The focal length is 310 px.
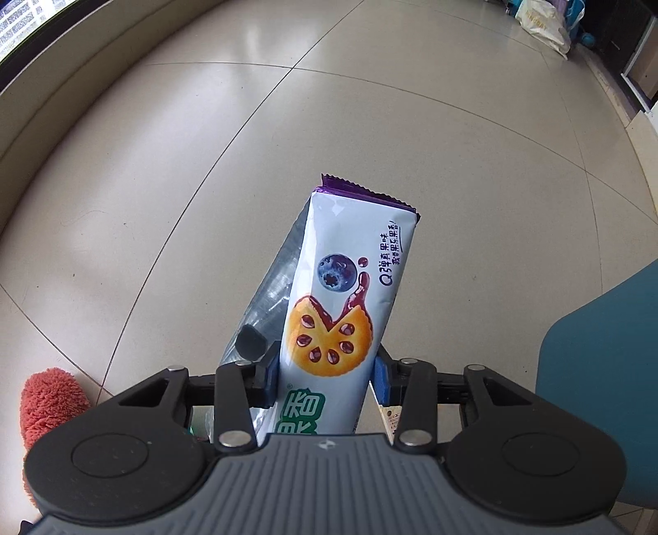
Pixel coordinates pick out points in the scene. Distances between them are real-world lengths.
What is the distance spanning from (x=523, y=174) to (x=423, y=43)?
17.91 inches

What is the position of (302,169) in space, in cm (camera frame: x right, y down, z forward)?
(-3.6, -16.7, 42.9)

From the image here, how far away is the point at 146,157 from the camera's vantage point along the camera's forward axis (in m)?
0.448

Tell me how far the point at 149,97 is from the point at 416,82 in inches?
22.71

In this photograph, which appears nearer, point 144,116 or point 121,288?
point 121,288

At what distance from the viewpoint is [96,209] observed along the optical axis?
41.4 cm

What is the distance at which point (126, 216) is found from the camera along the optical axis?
0.407 metres

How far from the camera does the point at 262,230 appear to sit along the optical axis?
1.297 ft

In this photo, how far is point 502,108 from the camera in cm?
50.3

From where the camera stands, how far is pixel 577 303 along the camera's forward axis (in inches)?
14.30

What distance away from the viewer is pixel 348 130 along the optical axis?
0.458 meters

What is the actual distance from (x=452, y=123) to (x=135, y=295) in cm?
58.3

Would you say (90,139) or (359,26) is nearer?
(90,139)

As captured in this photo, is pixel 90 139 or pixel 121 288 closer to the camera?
pixel 121 288

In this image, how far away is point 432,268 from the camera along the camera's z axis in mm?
379

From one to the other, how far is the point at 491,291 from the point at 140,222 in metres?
0.510

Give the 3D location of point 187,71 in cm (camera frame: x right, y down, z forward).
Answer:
(-32.4, -49.4, 54.1)
